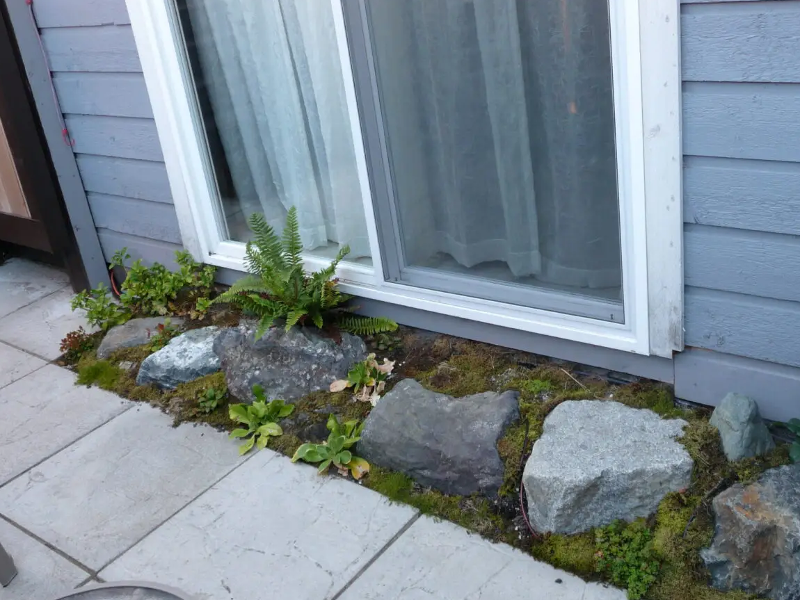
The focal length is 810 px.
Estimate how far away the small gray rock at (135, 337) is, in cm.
375.2
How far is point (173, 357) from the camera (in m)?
3.40
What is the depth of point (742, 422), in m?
2.42
